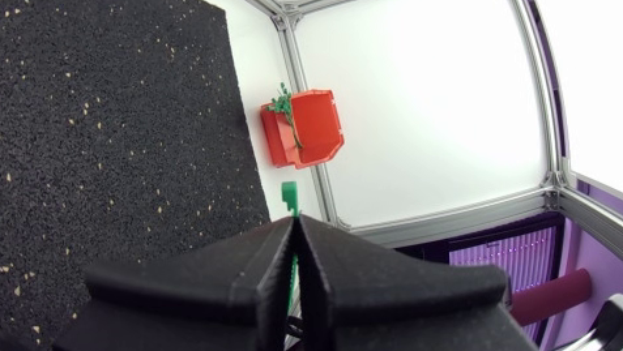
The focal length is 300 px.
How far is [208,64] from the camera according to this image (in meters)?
0.415

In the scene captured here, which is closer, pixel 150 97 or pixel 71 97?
pixel 71 97

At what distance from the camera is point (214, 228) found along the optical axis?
37.7cm

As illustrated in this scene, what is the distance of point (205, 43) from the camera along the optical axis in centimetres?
41.4

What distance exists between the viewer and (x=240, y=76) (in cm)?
54.1

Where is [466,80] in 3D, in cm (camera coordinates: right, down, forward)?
(45.6, -26.3, 74.4)

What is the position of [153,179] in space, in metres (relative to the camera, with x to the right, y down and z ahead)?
(-0.167, 0.007, 0.284)

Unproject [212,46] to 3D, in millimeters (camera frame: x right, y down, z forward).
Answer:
(-162, -209, 431)

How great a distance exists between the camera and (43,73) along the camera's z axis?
159 millimetres

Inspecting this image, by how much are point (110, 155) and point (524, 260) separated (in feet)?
10.642

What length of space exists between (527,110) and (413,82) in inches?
14.95

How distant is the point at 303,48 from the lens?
0.843 metres

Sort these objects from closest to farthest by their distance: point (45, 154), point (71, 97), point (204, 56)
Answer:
point (45, 154) → point (71, 97) → point (204, 56)

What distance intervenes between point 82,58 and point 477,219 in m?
0.953

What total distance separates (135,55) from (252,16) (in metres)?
0.464

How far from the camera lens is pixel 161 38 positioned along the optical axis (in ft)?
1.026

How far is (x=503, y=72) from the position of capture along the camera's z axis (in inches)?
27.84

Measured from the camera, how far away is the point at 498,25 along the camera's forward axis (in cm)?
67.5

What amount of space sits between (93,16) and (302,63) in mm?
700

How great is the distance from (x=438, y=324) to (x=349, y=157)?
0.856m

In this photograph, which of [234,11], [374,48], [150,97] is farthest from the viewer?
[374,48]

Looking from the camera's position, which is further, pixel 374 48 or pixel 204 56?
pixel 374 48

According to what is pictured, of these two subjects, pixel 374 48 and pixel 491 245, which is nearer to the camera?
pixel 374 48
